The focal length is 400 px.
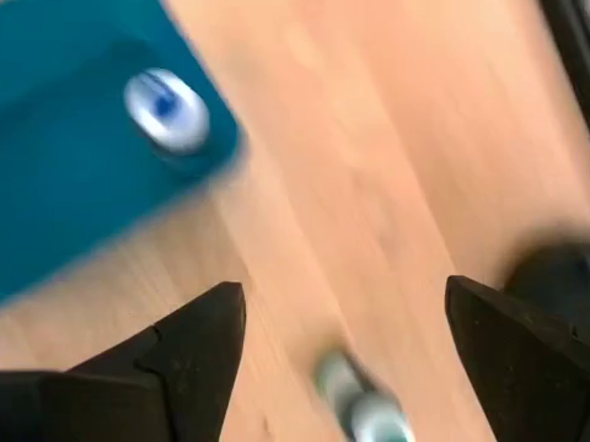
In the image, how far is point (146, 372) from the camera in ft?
0.188

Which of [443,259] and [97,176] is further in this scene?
[443,259]

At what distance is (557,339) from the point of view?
65mm

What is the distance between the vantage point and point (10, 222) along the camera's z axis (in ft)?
0.816

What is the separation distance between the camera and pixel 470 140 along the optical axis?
29.8 cm

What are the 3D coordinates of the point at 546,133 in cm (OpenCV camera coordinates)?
(20.2, -7.1, 30.8)

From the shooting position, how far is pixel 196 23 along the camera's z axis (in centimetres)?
26.8

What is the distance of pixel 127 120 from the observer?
0.847 feet

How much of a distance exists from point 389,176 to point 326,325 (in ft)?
0.385

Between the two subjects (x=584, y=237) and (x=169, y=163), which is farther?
(x=584, y=237)

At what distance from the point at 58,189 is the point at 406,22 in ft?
0.877

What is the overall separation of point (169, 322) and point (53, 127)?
9.11 inches

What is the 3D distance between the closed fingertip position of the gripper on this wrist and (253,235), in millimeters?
170

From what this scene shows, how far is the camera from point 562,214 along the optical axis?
30.9 centimetres

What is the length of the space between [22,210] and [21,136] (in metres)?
0.046

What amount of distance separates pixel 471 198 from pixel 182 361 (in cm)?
28.2

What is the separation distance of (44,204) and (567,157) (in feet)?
1.258

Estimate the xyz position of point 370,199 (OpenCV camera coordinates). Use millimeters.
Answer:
(55, -16, 286)

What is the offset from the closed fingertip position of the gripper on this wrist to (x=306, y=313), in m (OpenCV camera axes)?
(-0.006, 0.046, 0.169)

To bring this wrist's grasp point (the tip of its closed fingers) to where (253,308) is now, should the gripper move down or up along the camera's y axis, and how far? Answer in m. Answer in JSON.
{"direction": "down", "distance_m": 0.041}

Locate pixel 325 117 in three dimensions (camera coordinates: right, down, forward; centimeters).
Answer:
(2.2, -7.4, 28.2)

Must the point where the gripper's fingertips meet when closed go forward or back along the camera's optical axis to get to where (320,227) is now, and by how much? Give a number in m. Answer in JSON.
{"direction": "forward", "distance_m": 0.172}

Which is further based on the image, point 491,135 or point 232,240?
point 491,135

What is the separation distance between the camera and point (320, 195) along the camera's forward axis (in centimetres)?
28.0

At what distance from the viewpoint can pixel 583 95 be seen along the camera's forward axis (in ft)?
1.010
